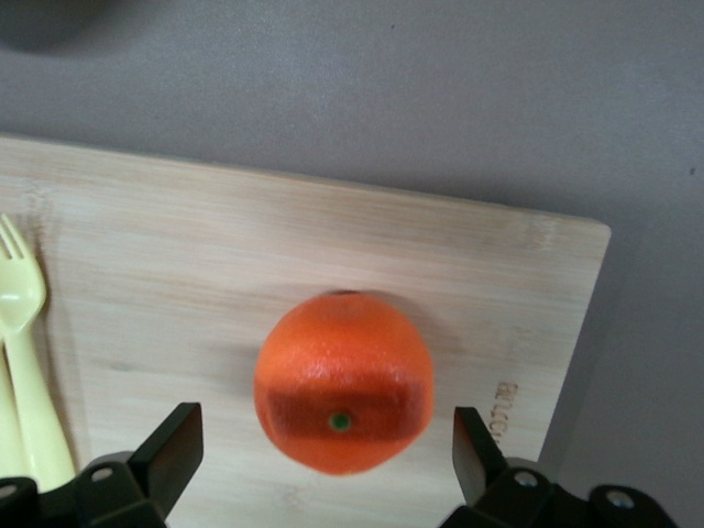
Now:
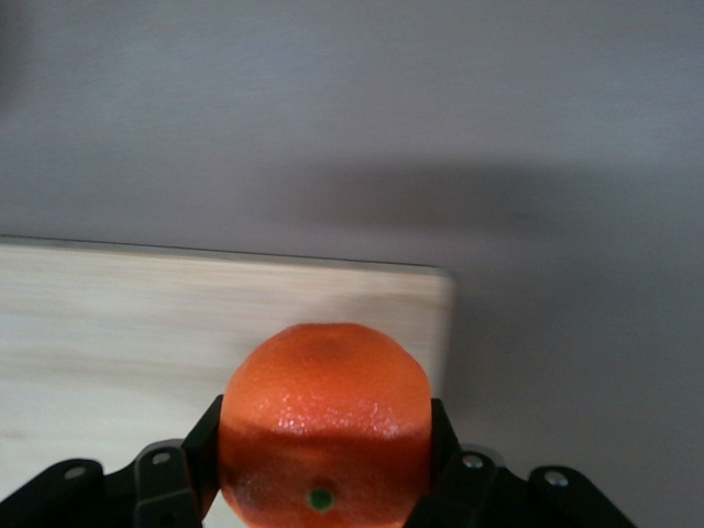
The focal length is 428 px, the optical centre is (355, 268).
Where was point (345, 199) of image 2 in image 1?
[509, 139]
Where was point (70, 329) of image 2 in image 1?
[202, 255]
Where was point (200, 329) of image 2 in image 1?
[342, 265]
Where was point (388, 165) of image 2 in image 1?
[560, 105]
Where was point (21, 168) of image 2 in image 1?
[170, 79]
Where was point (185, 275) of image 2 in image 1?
[336, 204]
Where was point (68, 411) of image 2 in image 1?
[184, 346]
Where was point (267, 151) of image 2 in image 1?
[436, 79]
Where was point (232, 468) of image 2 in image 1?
moved
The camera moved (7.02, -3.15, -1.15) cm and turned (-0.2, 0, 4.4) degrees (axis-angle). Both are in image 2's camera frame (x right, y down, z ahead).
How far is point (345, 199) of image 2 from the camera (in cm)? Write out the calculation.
Match in image 1: (509, 139)
Lens distortion: small
With the camera's turn undone = (509, 139) rotated by (0.2, 0, -4.4) degrees = (499, 126)
Disparity in x = 499 - 345 = 154 px
Pixels from centre = 499 - 355 = 144 px
Depth = (focal length * move right - pixels from centre * move ahead) / disparity = (428 * 7.02 - 144 * (-1.15)) / 154 = (3004.56 - (-165.6)) / 154 = 3170.16 / 154 = 20.6 cm
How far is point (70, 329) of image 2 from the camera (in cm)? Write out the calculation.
Match in image 1: (202, 255)
Lens distortion: small
With the camera's turn undone = (202, 255) rotated by (0.2, 0, -4.4) degrees = (201, 265)
Disparity in x = 201 - 70 = 131 px
Pixels from centre = 201 - 355 = -154 px
Depth = (focal length * move right - pixels from centre * move ahead) / disparity = (428 * 7.02 - (-154) * (-1.15)) / 131 = (3004.56 - 177.1) / 131 = 2827.46 / 131 = 21.6 cm
